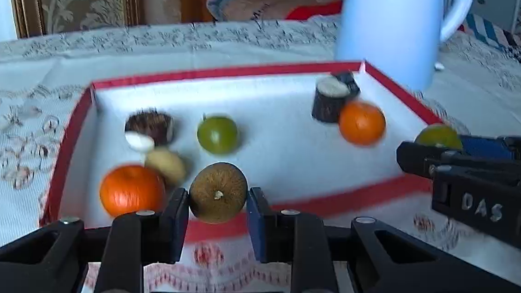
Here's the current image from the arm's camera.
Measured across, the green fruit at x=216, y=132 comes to 3 centimetres.
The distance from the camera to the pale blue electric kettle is 38 centimetres.
